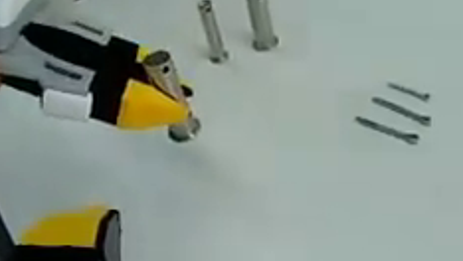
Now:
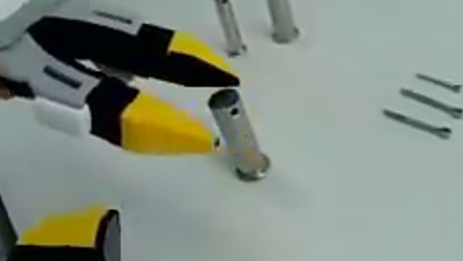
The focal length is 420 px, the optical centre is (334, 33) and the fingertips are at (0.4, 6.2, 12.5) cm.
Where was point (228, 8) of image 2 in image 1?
[211, 16]
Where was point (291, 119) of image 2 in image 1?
[270, 125]
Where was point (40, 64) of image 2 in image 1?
[40, 61]
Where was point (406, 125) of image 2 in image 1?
[377, 132]
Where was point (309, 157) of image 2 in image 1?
[286, 163]
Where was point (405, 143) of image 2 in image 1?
[378, 152]
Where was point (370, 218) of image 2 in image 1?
[343, 220]
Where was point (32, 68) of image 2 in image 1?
[36, 66]
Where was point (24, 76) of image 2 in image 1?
[34, 74]
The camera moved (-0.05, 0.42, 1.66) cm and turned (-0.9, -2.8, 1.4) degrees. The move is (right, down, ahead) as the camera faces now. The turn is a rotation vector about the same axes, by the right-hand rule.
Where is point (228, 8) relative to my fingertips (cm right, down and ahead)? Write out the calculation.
Same point in image 1: (211, 16)
Lens distortion: small
With the camera's turn undone = (211, 16) rotated by (0.9, 2.8, -1.4) degrees = (232, 12)
Disparity in x = 232 - 228 = 4 px, too small to triangulate
Depth by eye ≈ 36.3 cm
Right of the camera = (x - centre x) * depth / focal length = (228 - 334) * 36.3 / 420 = -9.2 cm
Down from the camera = (y - centre y) * depth / focal length = (8 - 33) * 36.3 / 420 = -2.2 cm
From the fingertips = (right, down, depth) - fingertips = (-9.2, -2.2, 36.3) - (0.4, 6.2, 12.5) = (-9.6, -8.4, 23.8) cm
If I closed now, would that point be between the fingertips? no
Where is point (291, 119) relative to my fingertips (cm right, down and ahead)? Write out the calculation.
Same point in image 1: (270, 125)
Lens distortion: small
With the camera's turn undone = (270, 125) rotated by (0.9, 2.8, -1.4) degrees = (293, 119)
Disparity in x = 293 - 291 = 2 px, too small to triangulate
Depth by eye ≈ 30.7 cm
Right of the camera = (x - centre x) * depth / focal length = (291 - 334) * 30.7 / 420 = -3.1 cm
Down from the camera = (y - centre y) * depth / focal length = (119 - 33) * 30.7 / 420 = 6.3 cm
From the fingertips = (right, down, depth) - fingertips = (-3.1, 6.3, 30.7) - (0.4, 6.2, 12.5) = (-3.5, 0.1, 18.2) cm
If I closed now, would that point be between the fingertips? no
